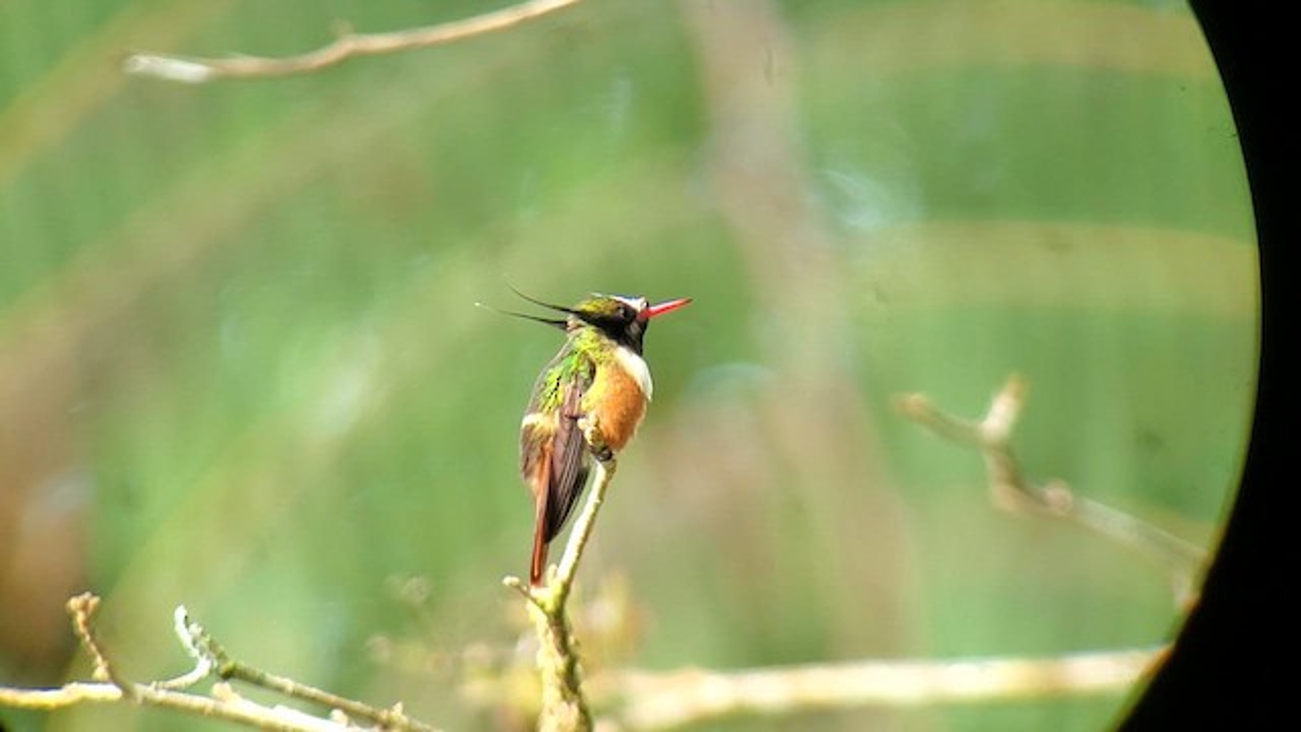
The z-distance from the camera to the point at (196, 379) is 49.9 centimetres.
The depth of the hummingbird at (584, 405) is 49.8 centimetres.
The point at (118, 273) is at a depth of 50.3 centimetres.
The 3D distance between the hummingbird at (584, 405) and the point at (88, 484) comes to 11.4 centimetres.
In camera coordinates, the point at (332, 334) has a depth of 50.1 centimetres.
The distance from the point at (196, 379) to the point at (332, 334) is 3.2 centimetres.
From the lens, the point at (88, 484) is about 50.3 centimetres away.
